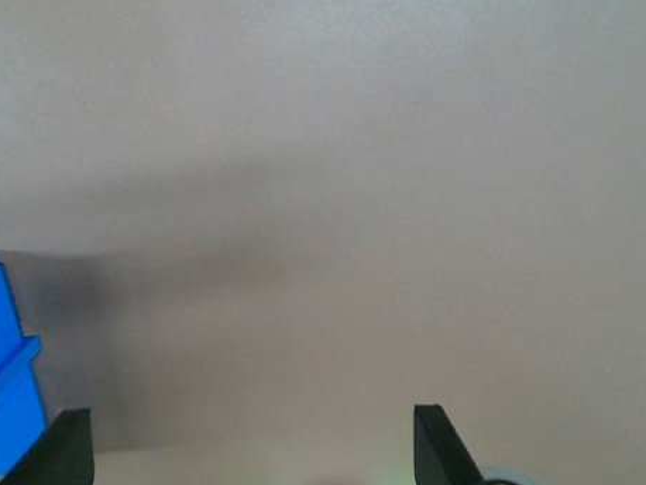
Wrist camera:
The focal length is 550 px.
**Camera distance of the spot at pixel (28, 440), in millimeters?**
632 mm

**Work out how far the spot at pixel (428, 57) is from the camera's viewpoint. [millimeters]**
572 mm

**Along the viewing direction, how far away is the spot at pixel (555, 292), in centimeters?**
66.0 cm

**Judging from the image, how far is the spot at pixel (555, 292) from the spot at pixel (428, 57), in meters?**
0.314 m

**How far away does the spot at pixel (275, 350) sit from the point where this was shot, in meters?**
0.670 m

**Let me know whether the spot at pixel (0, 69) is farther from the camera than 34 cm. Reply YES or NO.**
YES

